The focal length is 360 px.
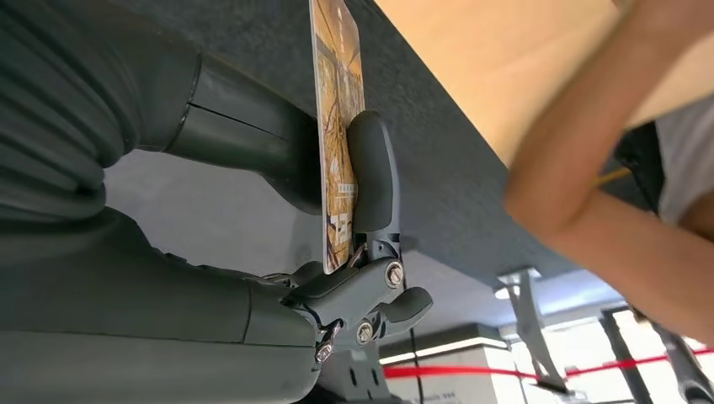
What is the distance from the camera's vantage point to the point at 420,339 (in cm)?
518.9

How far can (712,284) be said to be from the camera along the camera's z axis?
38.4 centimetres

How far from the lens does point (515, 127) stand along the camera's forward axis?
0.418 metres

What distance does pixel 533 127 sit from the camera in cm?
41.5
